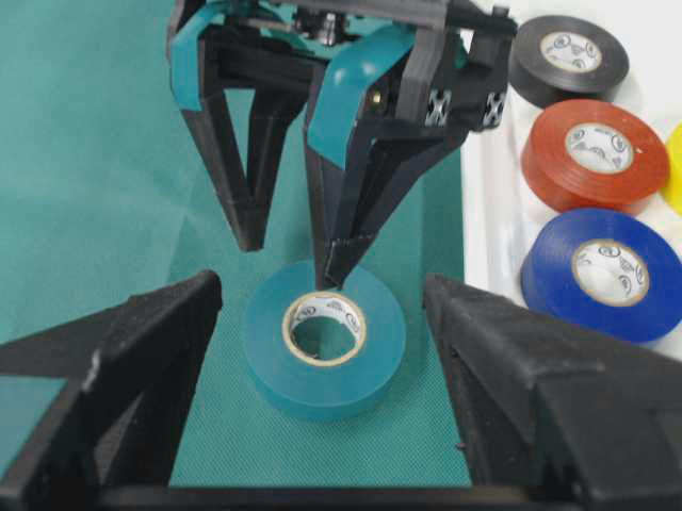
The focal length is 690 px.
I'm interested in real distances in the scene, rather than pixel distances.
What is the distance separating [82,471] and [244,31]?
7.16 inches

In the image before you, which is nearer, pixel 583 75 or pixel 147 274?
pixel 147 274

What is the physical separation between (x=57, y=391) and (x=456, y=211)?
30.1 cm

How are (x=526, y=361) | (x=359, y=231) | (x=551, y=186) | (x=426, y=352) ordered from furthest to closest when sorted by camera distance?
1. (x=551, y=186)
2. (x=426, y=352)
3. (x=359, y=231)
4. (x=526, y=361)

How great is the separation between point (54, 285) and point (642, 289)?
27.4 cm

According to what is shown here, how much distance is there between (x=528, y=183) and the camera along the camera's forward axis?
1.235 ft

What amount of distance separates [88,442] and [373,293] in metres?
0.233

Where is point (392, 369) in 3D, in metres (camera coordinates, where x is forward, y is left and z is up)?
(0.293, -0.024, -0.044)

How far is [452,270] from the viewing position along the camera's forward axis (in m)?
0.344

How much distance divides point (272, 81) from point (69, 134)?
18.5 centimetres

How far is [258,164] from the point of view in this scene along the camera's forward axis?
0.905 ft

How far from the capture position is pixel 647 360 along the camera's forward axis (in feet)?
0.310

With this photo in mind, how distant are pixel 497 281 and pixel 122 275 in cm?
18.1

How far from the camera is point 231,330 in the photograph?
317mm

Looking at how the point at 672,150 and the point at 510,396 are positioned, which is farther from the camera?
the point at 672,150

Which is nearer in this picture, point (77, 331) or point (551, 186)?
point (77, 331)

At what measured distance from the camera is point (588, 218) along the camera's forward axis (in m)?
0.341

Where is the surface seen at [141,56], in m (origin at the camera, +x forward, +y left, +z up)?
(0.415, 0.117, 0.126)

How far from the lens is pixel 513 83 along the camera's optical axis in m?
0.418

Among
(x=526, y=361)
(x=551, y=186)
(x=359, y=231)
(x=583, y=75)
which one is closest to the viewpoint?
(x=526, y=361)

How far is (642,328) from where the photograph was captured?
309 millimetres

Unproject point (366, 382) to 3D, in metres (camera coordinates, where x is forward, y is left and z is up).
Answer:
(0.289, -0.012, -0.049)

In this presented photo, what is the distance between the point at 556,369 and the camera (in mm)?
92
